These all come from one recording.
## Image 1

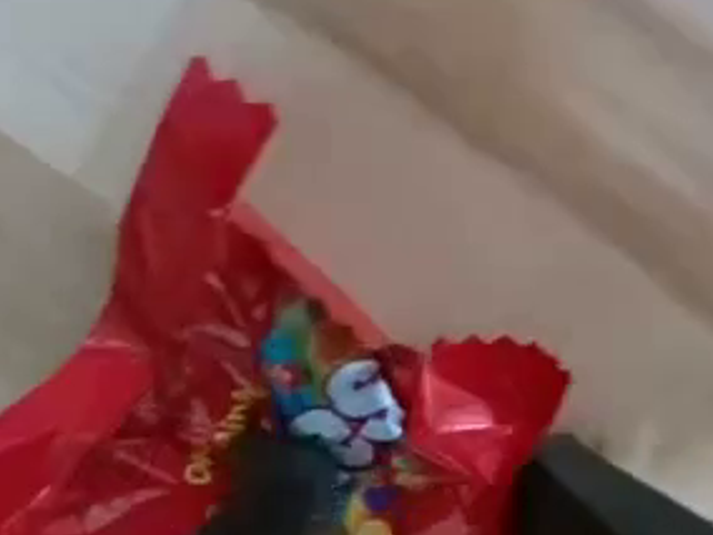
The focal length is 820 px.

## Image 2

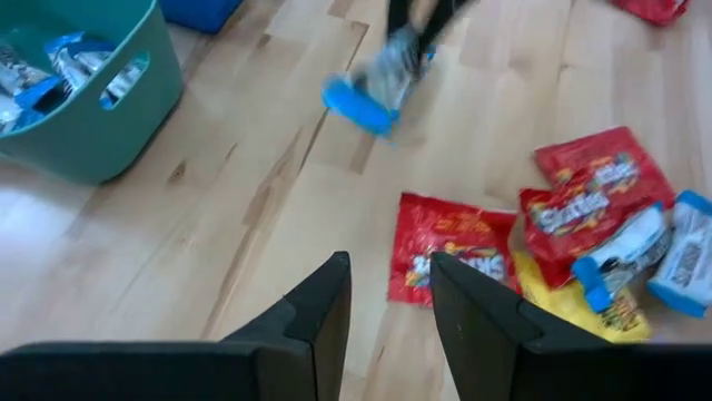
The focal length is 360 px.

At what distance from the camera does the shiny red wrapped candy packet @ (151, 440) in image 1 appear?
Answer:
9.7 cm
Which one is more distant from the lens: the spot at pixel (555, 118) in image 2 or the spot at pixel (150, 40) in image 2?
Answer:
the spot at pixel (555, 118) in image 2
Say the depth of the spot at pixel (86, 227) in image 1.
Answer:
10.2 cm
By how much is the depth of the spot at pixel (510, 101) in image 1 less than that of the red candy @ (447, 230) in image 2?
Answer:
13.5 cm
